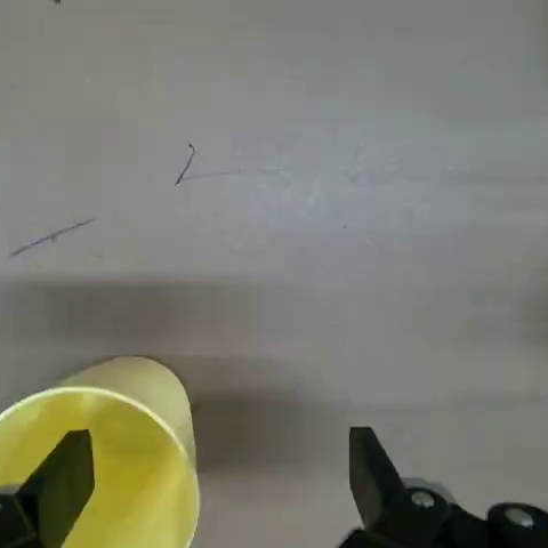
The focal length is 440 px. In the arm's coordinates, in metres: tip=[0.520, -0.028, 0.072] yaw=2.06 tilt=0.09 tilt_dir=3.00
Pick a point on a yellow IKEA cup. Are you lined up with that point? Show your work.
Yellow IKEA cup: pixel (122, 516)
Where the gripper would land: (225, 377)
Offset right in the picture ~ -0.042 m
Offset up in the picture ~ -0.043 m
Picture right, in the arm's axes = (cos(yaw), sin(yaw)) = (cos(2.06), sin(2.06)) = (-0.470, 0.883)
Picture up, in the arm's axes = (-sin(yaw), cos(yaw)) = (-0.883, -0.470)
Move = offset right * picture right + offset up * picture up = -0.042 * (-0.470, 0.883) + (-0.043) * (-0.883, -0.470) = (0.058, -0.017) m
Goal = tip + move = (0.520, -0.028) + (0.058, -0.017) = (0.578, -0.045) m
Length of the move = sqrt(0.058**2 + (-0.017)**2) = 0.060 m
Lined up (within 0.02 m)? 0.060 >= 0.02, so no
